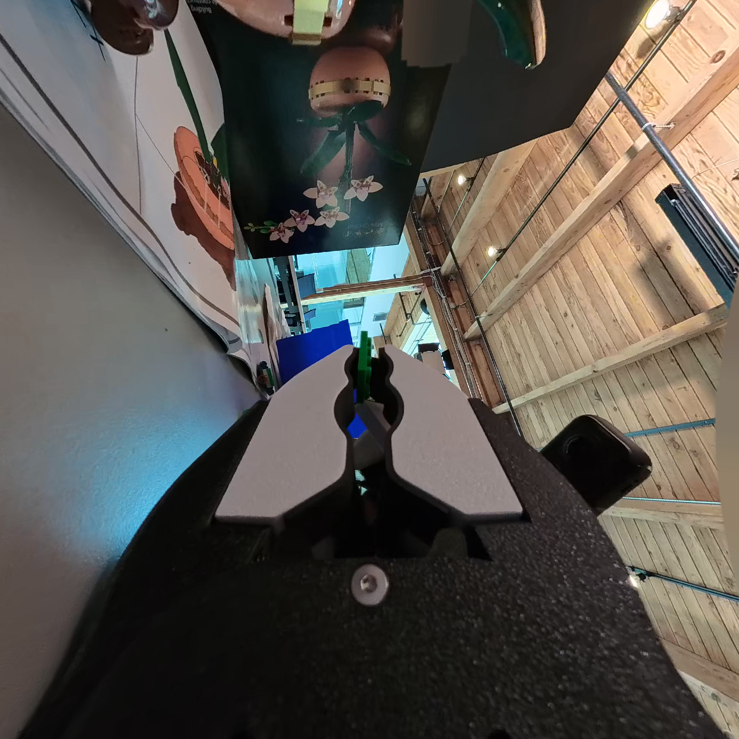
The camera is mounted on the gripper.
I want to know how far the spot at (527,400) is from the spot at (90,485).
A: 1.946 m
B: 4.227 m
B
From this vantage point, how far off is the spot at (527,400)?
A: 6.848 m
B: 3.778 m
B
Is the spot at (94,138) or is the spot at (308,84) the farther one from the camera?
A: the spot at (94,138)
B: the spot at (308,84)
B
